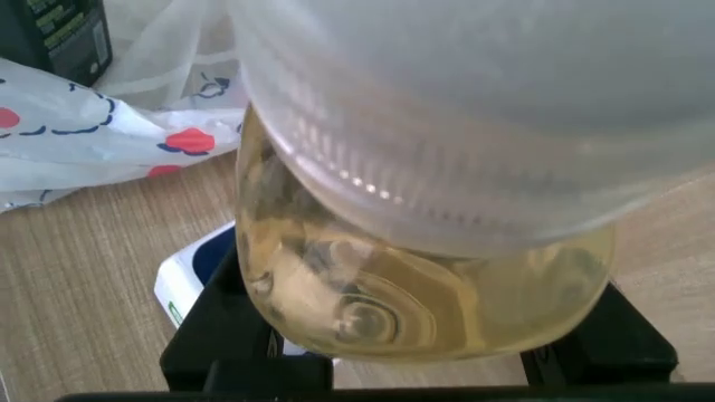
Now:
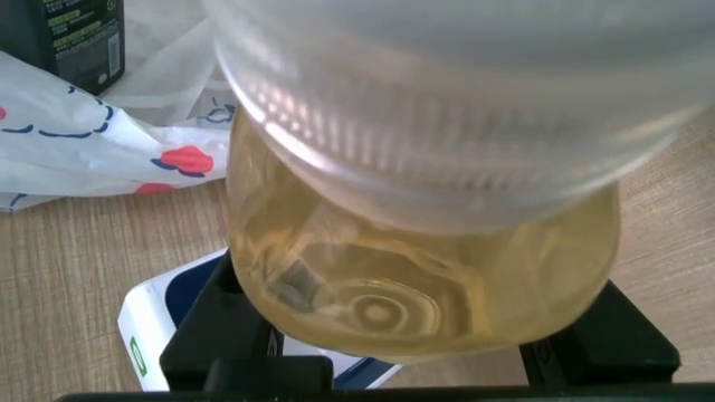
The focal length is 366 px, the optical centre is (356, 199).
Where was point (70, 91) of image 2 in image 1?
[71, 88]
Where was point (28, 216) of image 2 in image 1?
[56, 208]
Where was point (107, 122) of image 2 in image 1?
[111, 114]
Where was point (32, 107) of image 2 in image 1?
[41, 109]
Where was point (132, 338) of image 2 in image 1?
[170, 302]
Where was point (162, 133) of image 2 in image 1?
[163, 118]
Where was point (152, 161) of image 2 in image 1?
[158, 146]
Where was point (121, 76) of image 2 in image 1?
[110, 63]
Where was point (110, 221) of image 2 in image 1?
[129, 204]
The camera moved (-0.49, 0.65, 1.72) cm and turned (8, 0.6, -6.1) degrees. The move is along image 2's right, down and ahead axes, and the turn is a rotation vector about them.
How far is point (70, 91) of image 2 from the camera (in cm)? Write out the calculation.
Match in image 1: (71, 88)
Lens distortion: small
Corrected for the turn = (71, 88) rotated by (-8, -0.6, 6.1) degrees = (86, 113)
Parallax in y = 113 - 91 = 22 px
Pixels from centre = 113 - 199 = -86 px
Depth = (focal length * move down - pixels from centre * move ahead) / parallax = (366 * 0.65 - (-86) * 1.72) / 22 = (237.9 - (-147.92)) / 22 = 385.82 / 22 = 17.5 cm
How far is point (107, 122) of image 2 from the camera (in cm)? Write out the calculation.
Match in image 1: (111, 114)
Lens distortion: small
Corrected for the turn = (111, 114) rotated by (-8, -0.6, 6.1) degrees = (120, 141)
Parallax in y = 141 - 122 = 19 px
Pixels from centre = 141 - 199 = -58 px
Depth = (focal length * move down - pixels from centre * move ahead) / parallax = (366 * 0.65 - (-58) * 1.72) / 19 = (237.9 - (-99.76)) / 19 = 337.66 / 19 = 17.8 cm
